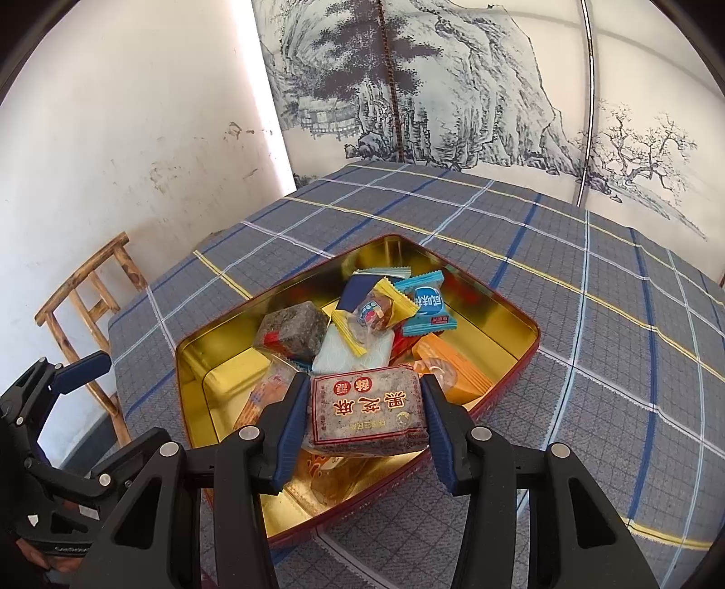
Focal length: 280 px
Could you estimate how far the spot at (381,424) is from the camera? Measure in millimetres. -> I'd say 95 millimetres.
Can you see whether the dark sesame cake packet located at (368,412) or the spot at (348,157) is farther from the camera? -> The spot at (348,157), it's more distant.
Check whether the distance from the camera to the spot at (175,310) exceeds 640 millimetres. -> No
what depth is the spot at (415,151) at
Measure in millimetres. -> I'd say 666 millimetres.
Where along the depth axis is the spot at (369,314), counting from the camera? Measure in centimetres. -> Looks like 19.1 centimetres.
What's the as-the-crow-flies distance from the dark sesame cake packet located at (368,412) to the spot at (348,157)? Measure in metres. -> Looks like 0.873 metres.
